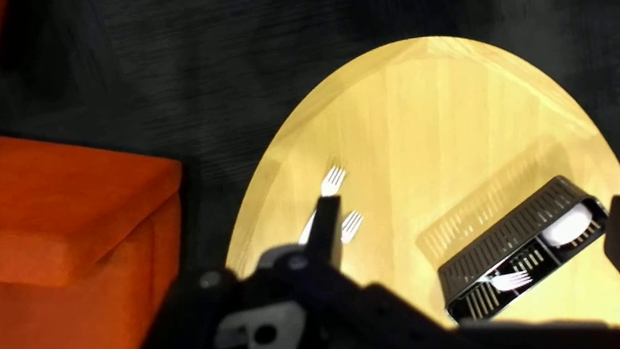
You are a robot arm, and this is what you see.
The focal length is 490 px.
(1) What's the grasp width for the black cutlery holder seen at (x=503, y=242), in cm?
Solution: 10.8 cm
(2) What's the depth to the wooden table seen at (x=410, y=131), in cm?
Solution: 74.6 cm
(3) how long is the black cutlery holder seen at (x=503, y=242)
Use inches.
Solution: 10.8 in
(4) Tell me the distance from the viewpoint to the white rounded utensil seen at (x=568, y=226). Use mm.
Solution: 704 mm
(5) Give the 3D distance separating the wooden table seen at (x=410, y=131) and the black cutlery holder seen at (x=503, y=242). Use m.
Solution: 0.214 m
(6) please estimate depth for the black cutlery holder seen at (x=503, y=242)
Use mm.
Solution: 722 mm
